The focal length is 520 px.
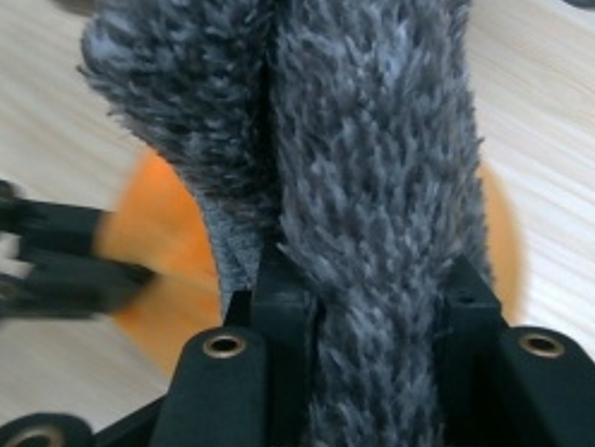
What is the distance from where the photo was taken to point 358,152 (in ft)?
0.237

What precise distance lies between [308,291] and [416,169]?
24mm

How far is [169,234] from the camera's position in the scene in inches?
6.11

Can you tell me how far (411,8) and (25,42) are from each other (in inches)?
10.49

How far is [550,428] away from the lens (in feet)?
0.180

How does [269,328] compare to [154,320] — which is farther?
[154,320]

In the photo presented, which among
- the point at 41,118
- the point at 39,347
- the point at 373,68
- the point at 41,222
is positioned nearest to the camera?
the point at 373,68

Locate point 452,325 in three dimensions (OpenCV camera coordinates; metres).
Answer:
(0.022, 0.015, 0.074)

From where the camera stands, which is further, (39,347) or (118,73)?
(39,347)

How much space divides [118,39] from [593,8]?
32.8cm

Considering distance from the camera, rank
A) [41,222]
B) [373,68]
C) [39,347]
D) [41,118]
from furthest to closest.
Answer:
1. [41,118]
2. [39,347]
3. [41,222]
4. [373,68]

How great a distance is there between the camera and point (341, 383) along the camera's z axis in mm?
75

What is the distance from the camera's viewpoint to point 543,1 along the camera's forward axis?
0.998ft

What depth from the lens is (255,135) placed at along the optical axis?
84 millimetres

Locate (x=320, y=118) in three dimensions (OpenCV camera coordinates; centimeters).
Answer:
(0.3, -1.5, 7.3)

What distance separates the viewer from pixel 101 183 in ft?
0.796

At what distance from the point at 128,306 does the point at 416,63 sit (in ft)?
0.420

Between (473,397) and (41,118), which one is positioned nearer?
(473,397)

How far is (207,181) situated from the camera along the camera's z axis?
0.088 metres

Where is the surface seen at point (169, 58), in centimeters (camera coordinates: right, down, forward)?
(-1.7, -2.2, 7.1)

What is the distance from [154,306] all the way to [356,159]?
0.366 feet

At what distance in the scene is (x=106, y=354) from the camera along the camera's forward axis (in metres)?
0.212
